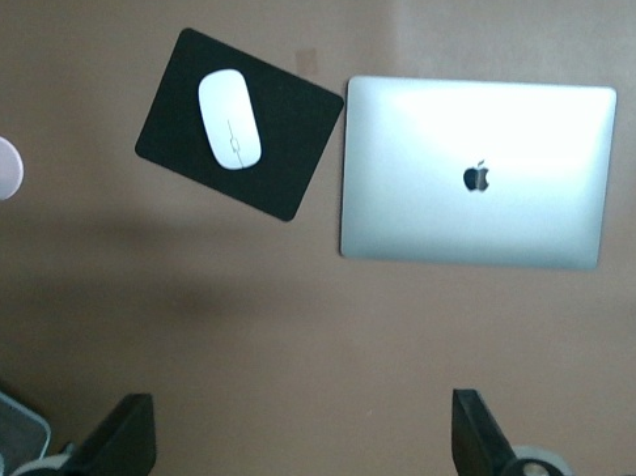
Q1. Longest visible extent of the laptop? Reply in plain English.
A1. I make the laptop about 30.3 cm.

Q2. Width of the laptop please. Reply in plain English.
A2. The laptop: about 20.9 cm.

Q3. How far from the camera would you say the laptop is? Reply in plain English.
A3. 58.5 cm, roughly.

